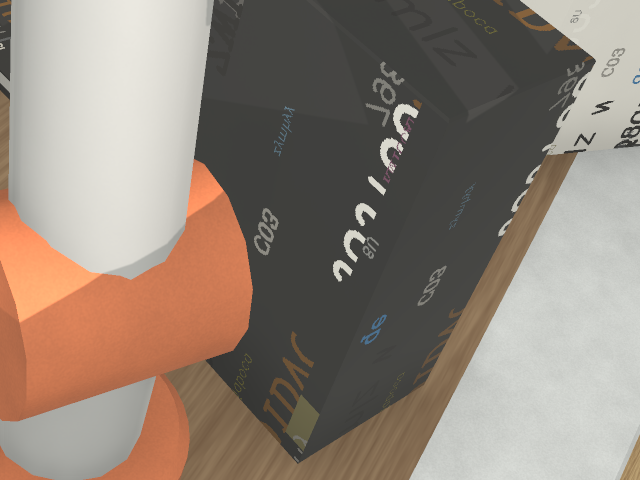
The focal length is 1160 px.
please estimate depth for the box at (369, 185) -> Approximately 32.8 cm.
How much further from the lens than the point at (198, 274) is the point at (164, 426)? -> Approximately 6.4 cm.
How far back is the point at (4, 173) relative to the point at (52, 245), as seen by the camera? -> Approximately 19.0 cm.
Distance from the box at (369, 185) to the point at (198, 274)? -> Approximately 6.1 cm.
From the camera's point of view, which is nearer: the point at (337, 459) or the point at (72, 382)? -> The point at (72, 382).
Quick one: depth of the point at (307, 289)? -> Approximately 36.6 cm.
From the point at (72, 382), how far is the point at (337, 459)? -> Approximately 15.0 cm.
